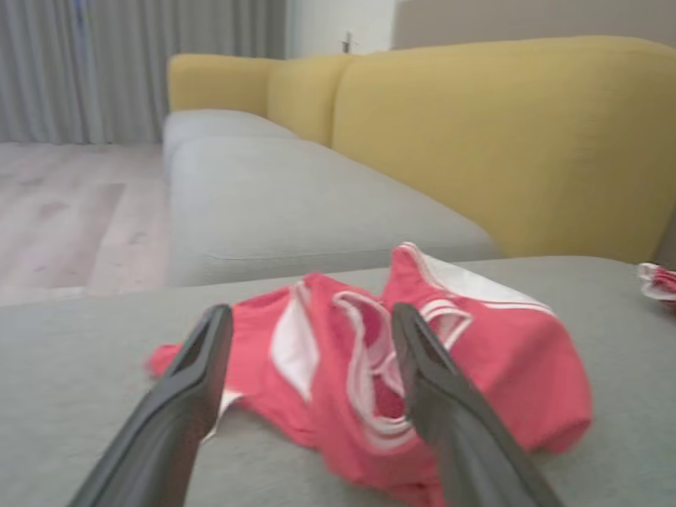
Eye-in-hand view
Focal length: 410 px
Is the point at (382,82) or the garment at pixel (500,367) the nearer one? Answer in a sentence. -> From the camera's viewpoint, the closer of the point at (382,82) and the garment at pixel (500,367) is the garment at pixel (500,367).
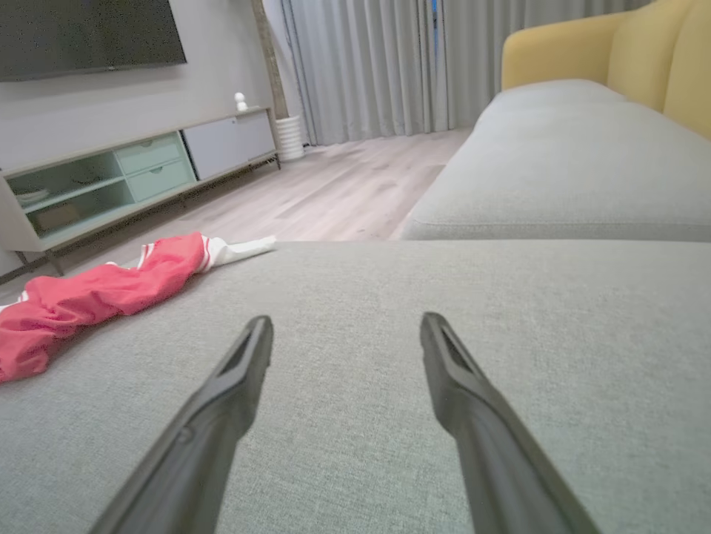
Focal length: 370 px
Is the point at (241,134) or the garment at pixel (83,297) the nearer one? Answer in a sentence. -> From the camera's viewpoint, the closer of the point at (241,134) and the garment at pixel (83,297) is the garment at pixel (83,297).
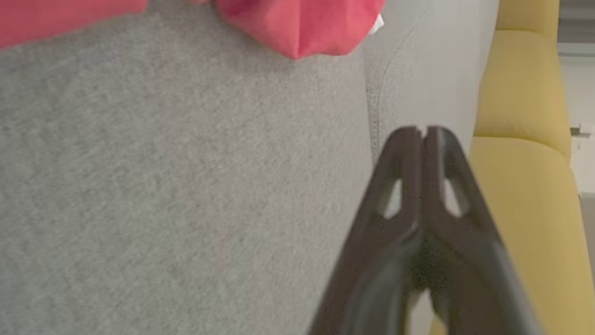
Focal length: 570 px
Is the point at (32,217) or the point at (162,326) the nearer one? Answer in a sentence. -> From the camera's viewpoint, the closer of the point at (32,217) and the point at (162,326) is the point at (32,217).
